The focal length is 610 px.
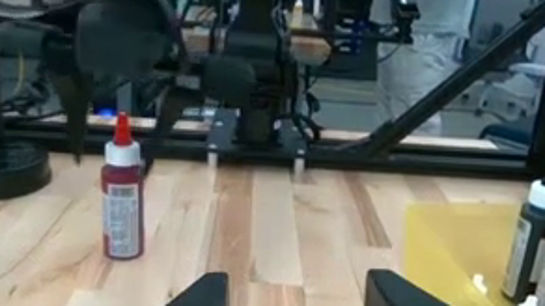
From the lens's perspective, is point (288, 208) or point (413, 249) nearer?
point (413, 249)

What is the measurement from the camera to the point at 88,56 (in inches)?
15.31

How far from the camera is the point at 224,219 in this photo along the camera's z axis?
594 mm

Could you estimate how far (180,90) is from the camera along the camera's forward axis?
45.8cm

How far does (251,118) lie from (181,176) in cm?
11.5

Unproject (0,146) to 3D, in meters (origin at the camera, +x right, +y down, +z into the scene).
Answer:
(-0.301, -0.007, 0.659)

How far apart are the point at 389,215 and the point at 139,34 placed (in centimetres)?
35.4

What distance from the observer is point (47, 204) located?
596 mm

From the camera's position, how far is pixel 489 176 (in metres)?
0.792

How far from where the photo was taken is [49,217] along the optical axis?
56.7 centimetres

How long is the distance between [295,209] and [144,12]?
30.6 cm

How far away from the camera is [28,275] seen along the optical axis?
0.460 metres

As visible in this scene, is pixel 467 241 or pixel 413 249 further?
pixel 467 241

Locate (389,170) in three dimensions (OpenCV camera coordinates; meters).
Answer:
(0.148, 0.024, 0.780)

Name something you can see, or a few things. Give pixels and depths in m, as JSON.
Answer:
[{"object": "small food-coloring bottle", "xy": [120, 200], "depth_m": 0.481}]

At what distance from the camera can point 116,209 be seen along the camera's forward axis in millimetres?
483

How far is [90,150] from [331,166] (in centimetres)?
30.7

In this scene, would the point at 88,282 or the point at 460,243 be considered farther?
the point at 460,243
